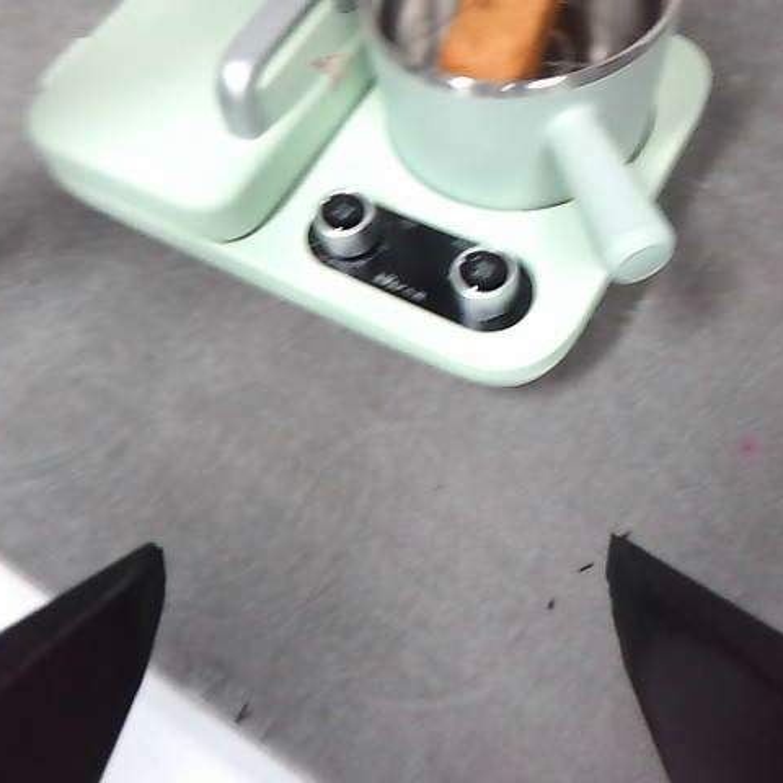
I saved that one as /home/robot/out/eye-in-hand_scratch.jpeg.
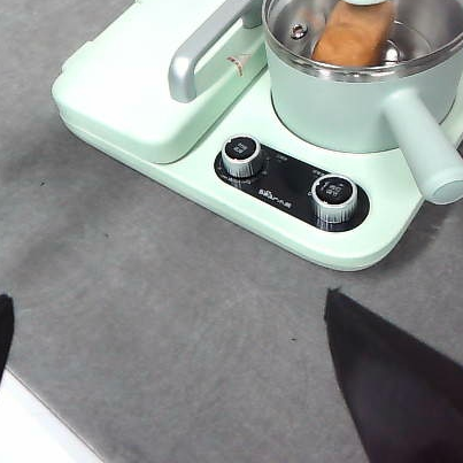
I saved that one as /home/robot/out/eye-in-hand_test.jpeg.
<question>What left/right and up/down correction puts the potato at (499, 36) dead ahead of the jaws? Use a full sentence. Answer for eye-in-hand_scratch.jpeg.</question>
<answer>The in-plane displacement between the gripper axis and the potato at (499, 36) amounts to 0.055 m to the right and 0.102 m up.</answer>
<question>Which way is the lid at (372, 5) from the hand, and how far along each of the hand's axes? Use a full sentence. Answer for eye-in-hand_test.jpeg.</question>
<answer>In the end effector's own frame, reaching the lid at (372, 5) takes a move of 0.148 m to the right, 0.058 m up and 0.295 m forward.</answer>
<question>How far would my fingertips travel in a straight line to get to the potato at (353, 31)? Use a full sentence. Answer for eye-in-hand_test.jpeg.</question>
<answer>Measured at the fingertips, my distance to the potato at (353, 31) is 0.340 m.</answer>
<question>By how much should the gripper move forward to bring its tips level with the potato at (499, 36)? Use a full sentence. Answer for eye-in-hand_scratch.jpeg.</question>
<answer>Along where the gripper points, the separation between its tips and the potato at (499, 36) is 0.288 m.</answer>
